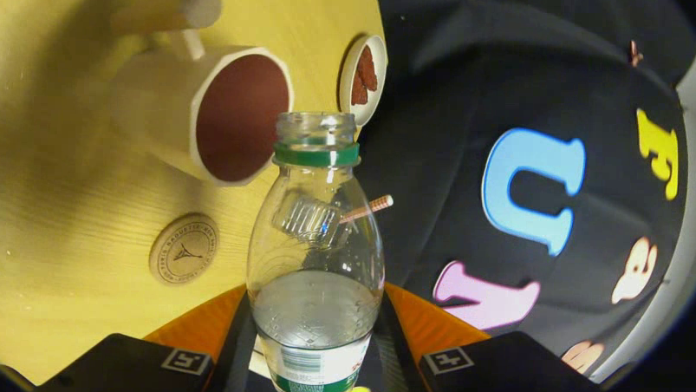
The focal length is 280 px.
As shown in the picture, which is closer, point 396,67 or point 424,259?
point 424,259

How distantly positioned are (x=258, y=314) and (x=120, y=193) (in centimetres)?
16.4

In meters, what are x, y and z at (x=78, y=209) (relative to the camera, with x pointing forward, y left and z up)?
(0.135, 0.192, -0.018)

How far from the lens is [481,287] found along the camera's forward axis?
58.9 centimetres

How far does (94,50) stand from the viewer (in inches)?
3.91

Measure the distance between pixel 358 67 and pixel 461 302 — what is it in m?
0.623

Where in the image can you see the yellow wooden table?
(42,194)

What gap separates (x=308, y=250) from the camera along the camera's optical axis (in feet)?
0.325

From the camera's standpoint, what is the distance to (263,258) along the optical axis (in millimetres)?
104

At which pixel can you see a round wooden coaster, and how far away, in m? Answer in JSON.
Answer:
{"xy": [184, 248], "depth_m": 0.254}

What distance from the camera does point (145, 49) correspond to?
0.449 ft

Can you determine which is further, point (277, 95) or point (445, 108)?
point (445, 108)

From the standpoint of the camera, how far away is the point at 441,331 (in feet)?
0.316

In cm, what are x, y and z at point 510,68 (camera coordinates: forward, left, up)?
(66.4, -49.8, 41.1)

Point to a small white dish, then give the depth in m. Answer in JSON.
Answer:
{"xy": [363, 78], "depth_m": 0.501}

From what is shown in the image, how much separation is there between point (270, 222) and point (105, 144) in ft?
0.513

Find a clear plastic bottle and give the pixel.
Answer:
[315,254]

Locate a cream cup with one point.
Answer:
[216, 111]

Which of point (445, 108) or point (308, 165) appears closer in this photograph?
point (308, 165)

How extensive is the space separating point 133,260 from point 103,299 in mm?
58

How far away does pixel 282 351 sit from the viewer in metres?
0.108

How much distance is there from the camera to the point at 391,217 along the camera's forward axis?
0.666 m
